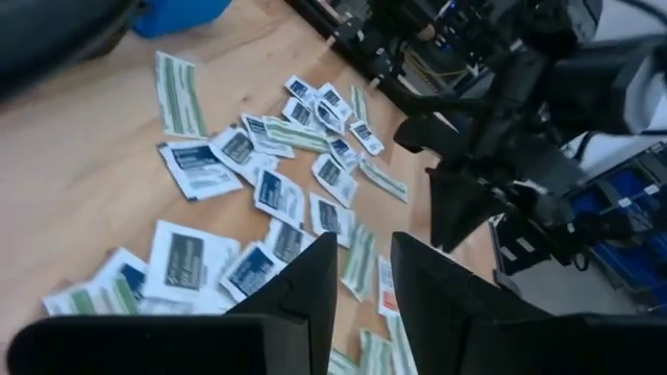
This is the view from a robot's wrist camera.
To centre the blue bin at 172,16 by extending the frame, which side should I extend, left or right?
left
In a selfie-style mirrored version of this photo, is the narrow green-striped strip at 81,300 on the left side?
no
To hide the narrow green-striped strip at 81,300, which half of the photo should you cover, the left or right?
left
